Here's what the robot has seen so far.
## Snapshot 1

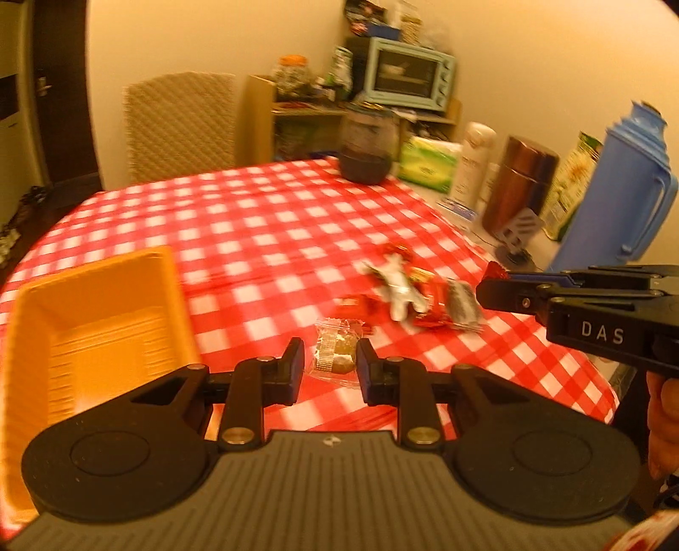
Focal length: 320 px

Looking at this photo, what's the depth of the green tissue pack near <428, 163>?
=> Around 0.681 m.
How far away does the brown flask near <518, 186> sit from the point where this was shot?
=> Close to 0.493 m.
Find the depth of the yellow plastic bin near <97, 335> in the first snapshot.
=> It's about 0.288 m away.
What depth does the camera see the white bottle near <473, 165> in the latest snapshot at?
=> About 0.564 m.
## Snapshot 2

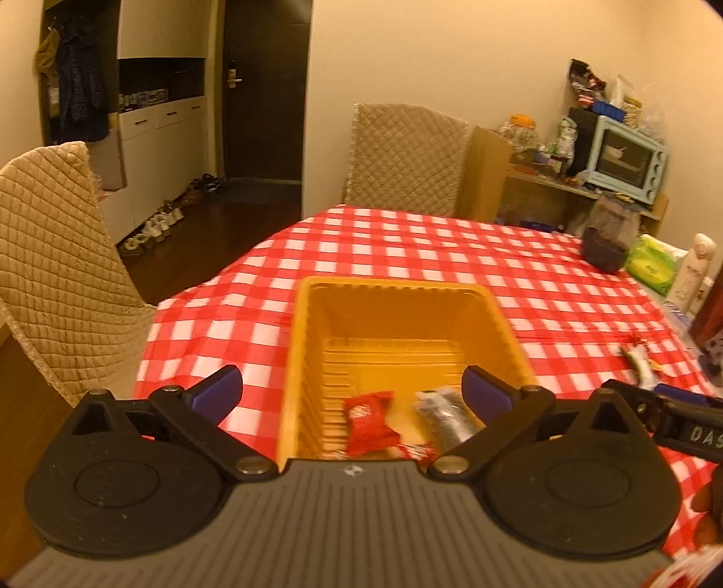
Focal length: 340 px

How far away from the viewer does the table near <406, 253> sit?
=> About 0.556 m from the camera.
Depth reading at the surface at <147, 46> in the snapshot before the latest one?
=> It's about 0.908 m away.
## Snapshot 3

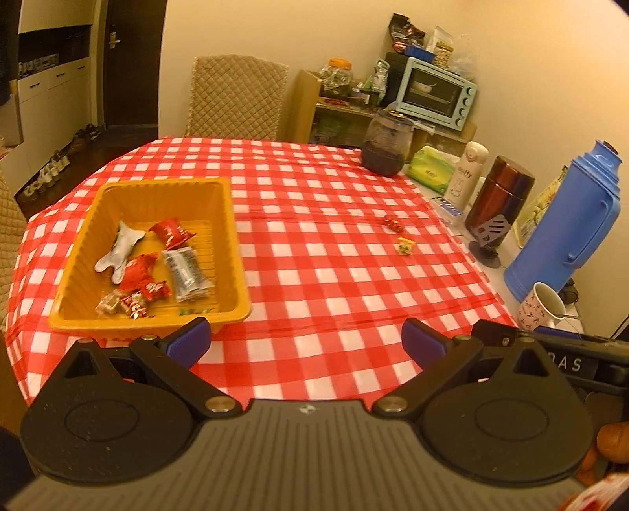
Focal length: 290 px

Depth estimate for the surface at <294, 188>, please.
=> About 0.602 m from the camera.
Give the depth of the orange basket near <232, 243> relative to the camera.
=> The orange basket near <232, 243> sits about 0.337 m away.
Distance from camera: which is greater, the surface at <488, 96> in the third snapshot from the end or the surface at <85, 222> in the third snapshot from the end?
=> The surface at <488, 96> in the third snapshot from the end, I'd say.
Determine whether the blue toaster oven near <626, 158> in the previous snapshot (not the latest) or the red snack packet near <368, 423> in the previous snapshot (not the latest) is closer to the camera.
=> That's the red snack packet.
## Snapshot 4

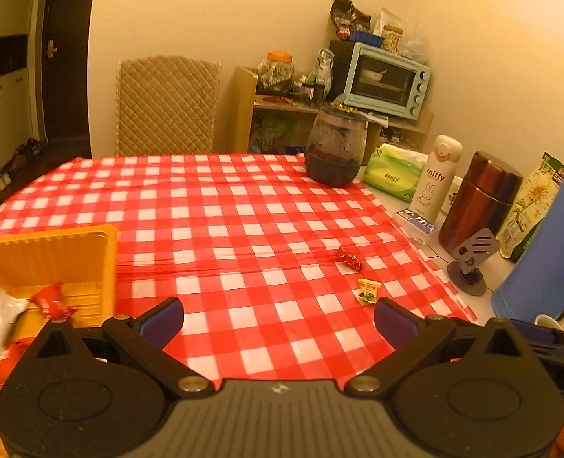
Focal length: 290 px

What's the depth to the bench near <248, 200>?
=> Maybe 0.520 m.
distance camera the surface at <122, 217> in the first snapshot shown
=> About 0.479 m.
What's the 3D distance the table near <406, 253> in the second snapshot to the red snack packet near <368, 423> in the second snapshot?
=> The distance is about 0.346 m.
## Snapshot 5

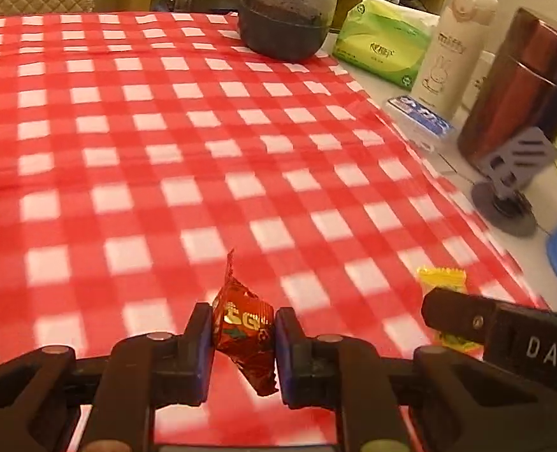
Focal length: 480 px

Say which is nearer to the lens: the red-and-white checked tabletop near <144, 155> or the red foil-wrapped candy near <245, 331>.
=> Pretty sure it's the red foil-wrapped candy.
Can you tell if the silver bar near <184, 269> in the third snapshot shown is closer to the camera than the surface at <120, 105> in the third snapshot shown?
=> yes
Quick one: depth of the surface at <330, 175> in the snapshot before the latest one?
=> About 0.609 m.
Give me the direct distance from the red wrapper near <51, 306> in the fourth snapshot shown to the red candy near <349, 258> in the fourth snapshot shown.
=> Around 0.388 m, point to point.
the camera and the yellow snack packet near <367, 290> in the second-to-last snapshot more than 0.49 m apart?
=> no
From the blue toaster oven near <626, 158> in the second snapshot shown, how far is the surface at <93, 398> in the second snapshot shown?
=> Somewhere around 1.666 m.
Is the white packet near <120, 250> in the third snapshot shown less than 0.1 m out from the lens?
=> no
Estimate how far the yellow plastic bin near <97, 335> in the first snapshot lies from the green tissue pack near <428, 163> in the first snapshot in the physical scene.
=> 0.710 m or so.
